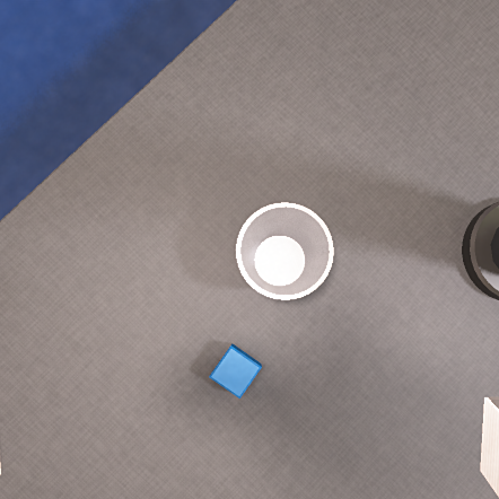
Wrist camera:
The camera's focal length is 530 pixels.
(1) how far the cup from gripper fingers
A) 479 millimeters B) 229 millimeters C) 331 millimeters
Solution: C)
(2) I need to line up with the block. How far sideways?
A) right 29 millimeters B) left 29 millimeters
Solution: B)
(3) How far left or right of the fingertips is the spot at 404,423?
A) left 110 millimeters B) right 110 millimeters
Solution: B)
